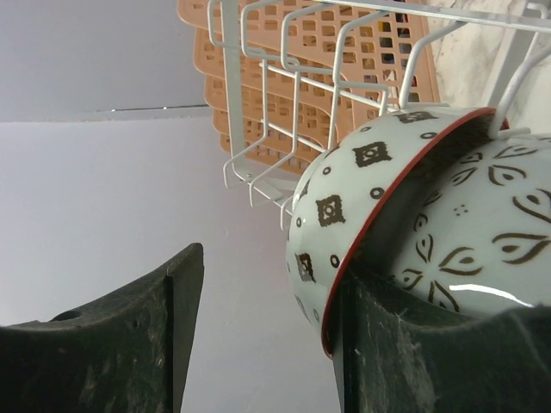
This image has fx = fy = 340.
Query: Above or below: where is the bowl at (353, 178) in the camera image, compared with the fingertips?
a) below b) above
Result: b) above
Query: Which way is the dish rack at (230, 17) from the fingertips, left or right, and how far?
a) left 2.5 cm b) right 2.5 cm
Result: a) left 2.5 cm
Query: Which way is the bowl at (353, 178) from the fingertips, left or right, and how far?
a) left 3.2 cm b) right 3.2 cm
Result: b) right 3.2 cm
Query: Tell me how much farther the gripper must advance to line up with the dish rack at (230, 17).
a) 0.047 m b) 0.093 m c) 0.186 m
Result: c) 0.186 m
